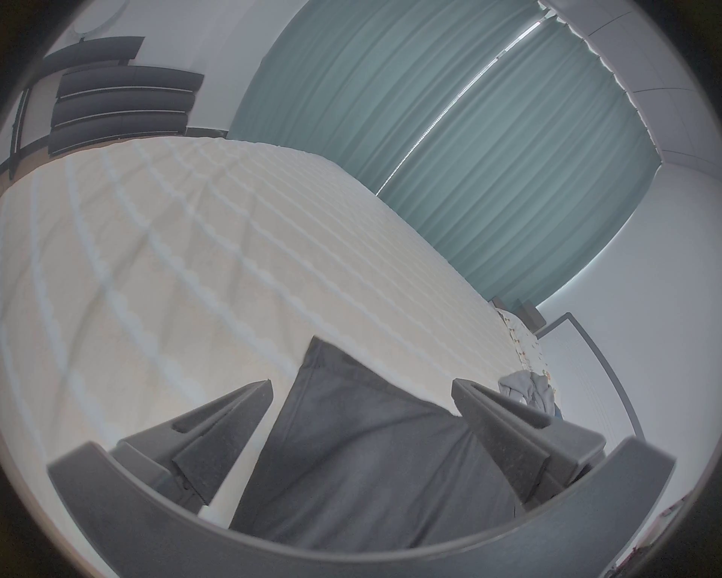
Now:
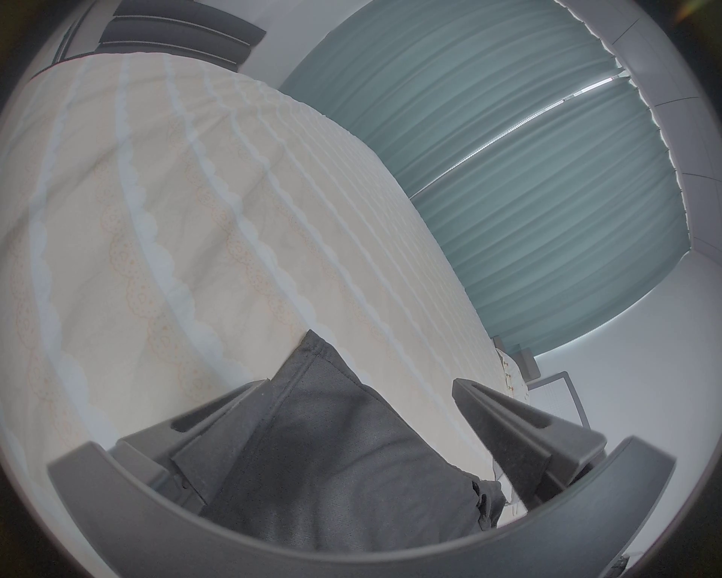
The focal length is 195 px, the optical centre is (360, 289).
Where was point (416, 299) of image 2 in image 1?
[388, 281]
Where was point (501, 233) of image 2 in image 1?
[471, 201]
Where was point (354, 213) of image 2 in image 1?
[320, 228]
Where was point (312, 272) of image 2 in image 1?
[297, 280]
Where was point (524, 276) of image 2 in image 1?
[504, 234]
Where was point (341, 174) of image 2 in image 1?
[304, 198]
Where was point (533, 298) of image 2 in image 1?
[518, 253]
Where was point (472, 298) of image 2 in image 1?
[461, 268]
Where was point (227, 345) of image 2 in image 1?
[256, 330]
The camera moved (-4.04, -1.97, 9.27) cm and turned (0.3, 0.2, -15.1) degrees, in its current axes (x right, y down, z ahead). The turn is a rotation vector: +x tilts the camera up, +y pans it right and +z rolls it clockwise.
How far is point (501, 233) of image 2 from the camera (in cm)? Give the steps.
Match in image 1: (471, 201)
Lens distortion: too large to triangulate
Depth ≈ 115.0 cm
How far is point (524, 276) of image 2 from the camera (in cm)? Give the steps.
Match in image 1: (504, 234)
Lens distortion: too large to triangulate
Depth ≈ 118.3 cm
